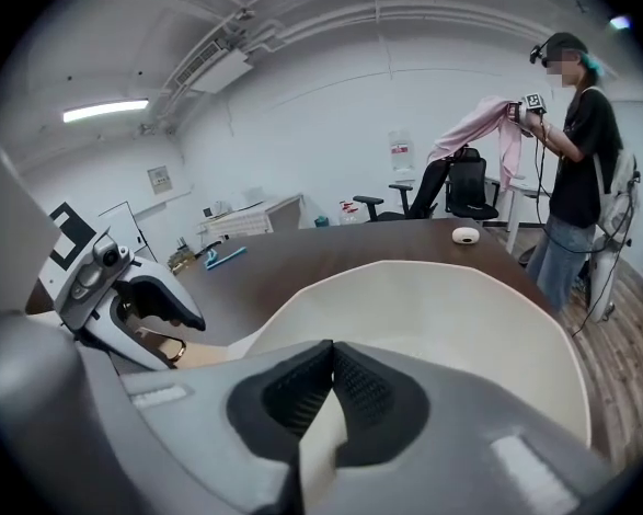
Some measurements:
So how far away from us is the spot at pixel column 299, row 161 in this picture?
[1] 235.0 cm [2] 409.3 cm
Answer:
1
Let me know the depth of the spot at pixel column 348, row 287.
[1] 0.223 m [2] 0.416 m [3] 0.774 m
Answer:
1
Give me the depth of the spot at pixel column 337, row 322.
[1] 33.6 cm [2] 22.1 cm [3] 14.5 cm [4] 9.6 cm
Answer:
2
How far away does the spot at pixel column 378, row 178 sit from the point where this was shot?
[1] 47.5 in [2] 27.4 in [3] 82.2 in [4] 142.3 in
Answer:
3
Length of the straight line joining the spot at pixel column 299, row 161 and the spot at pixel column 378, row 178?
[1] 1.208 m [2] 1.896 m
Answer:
1
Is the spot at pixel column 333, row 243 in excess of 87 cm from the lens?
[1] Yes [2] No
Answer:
2
